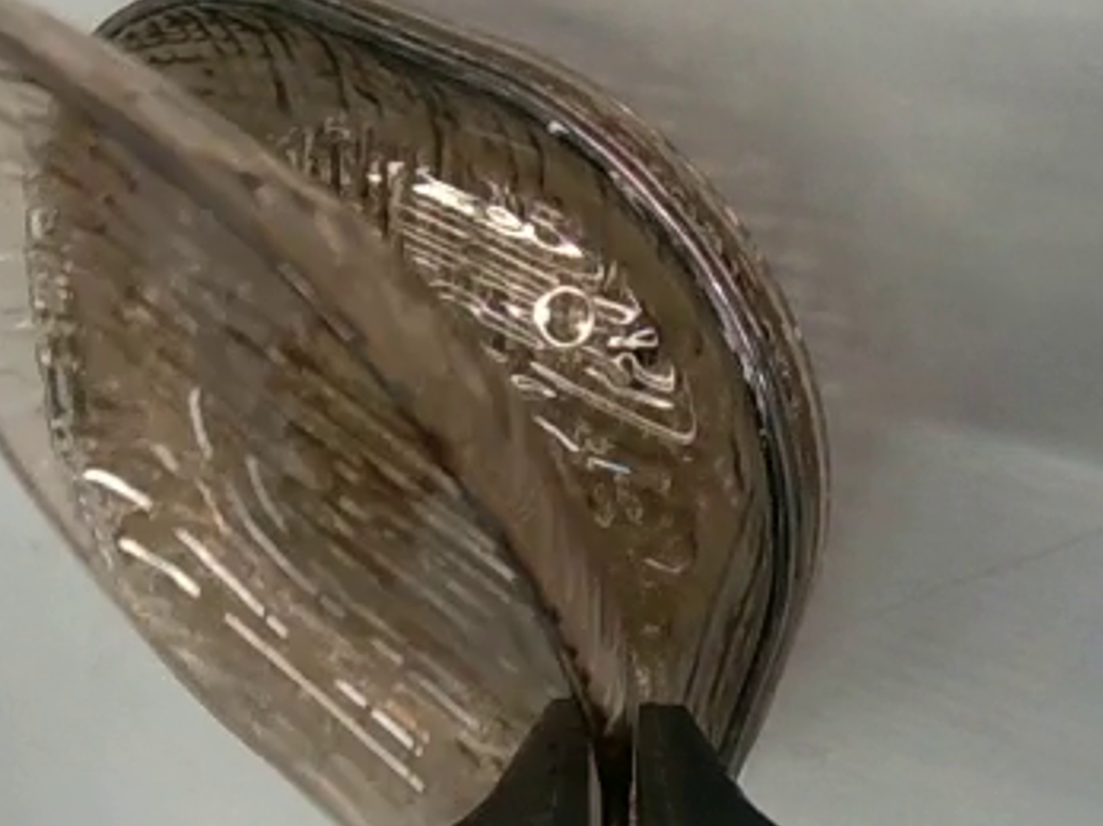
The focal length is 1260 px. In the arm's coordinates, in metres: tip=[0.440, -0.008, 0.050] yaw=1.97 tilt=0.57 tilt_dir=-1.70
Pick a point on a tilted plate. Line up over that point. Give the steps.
Tilted plate: at (198, 446)
Where the gripper would land: (687, 634)
Offset right in the picture ≈ -0.070 m
Offset up in the picture ≈ 0.016 m
Picture right, in the arm's axes = (cos(yaw), sin(yaw)) = (cos(1.97), sin(1.97)) = (-0.389, 0.921)
Picture up, in the arm's axes = (-sin(yaw), cos(yaw)) = (-0.921, -0.389)
Move = offset right · picture right + offset up · picture up = -0.070 · (-0.389, 0.921) + 0.016 · (-0.921, -0.389) = (0.012, -0.071) m
Target = tip + move = (0.440, -0.008) + (0.012, -0.071) = (0.452, -0.079) m
Distance to move = √(0.012² + (-0.071)²) = 0.072 m
Already lined up (within 0.02 m)? 0.072 ≥ 0.02, so no
